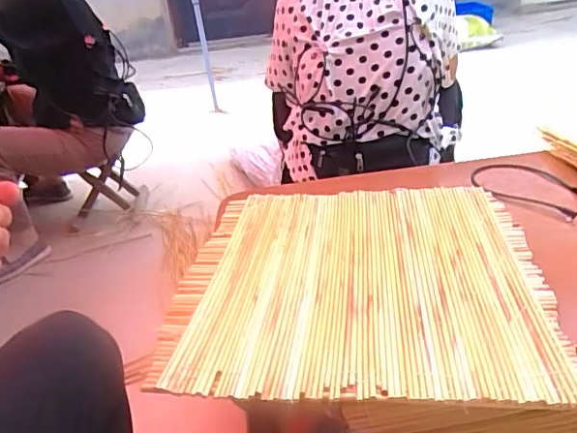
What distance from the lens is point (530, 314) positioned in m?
0.633

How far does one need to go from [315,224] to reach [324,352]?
32.8 cm

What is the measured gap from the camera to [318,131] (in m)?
1.268

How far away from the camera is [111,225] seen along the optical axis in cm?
191.5

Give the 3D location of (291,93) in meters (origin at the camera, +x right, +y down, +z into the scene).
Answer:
(0.009, -0.309, 1.361)

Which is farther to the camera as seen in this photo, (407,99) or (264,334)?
(407,99)

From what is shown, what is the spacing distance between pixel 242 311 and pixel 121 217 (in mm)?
1351

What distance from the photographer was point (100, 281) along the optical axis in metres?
1.635

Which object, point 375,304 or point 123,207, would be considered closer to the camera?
point 375,304

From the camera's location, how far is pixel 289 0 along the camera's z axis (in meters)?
1.299

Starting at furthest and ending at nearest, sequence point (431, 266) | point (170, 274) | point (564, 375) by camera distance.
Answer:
point (170, 274) → point (431, 266) → point (564, 375)

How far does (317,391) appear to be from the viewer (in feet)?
1.790

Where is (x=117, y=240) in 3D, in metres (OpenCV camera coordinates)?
(-0.569, 0.081, 1.817)

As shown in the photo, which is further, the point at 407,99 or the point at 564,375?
the point at 407,99

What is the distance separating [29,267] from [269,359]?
132.7 centimetres

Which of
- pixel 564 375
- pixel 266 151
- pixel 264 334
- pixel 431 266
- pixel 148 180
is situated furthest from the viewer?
pixel 148 180

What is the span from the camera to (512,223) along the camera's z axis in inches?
33.90

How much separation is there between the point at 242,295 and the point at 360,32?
74.6 cm

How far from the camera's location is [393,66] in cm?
120.1

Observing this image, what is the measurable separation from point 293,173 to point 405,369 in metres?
0.870

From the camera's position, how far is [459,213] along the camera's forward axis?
2.875 ft

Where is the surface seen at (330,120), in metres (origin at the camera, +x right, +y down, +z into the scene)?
(0.097, -0.220, 1.244)

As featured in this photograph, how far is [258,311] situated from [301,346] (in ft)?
0.315
